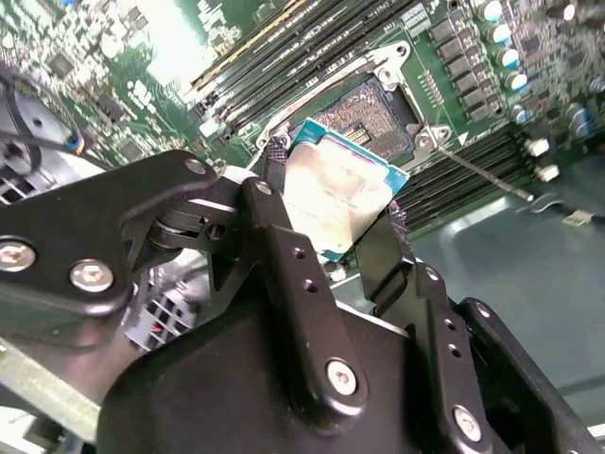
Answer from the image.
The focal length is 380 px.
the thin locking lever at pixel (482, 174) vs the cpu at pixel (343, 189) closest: The cpu
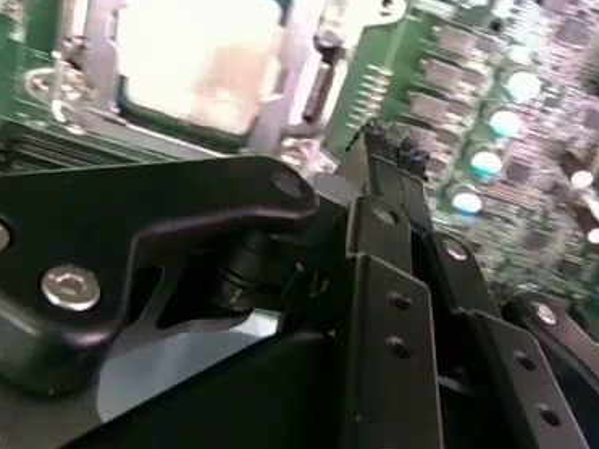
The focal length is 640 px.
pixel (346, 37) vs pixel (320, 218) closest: Pixel (320, 218)
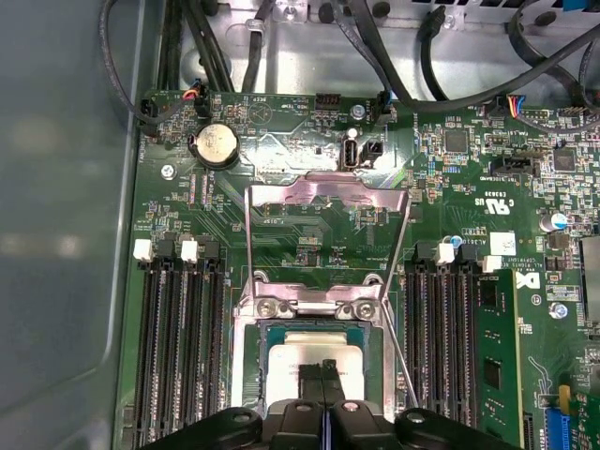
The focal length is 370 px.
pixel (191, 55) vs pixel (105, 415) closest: Pixel (105, 415)
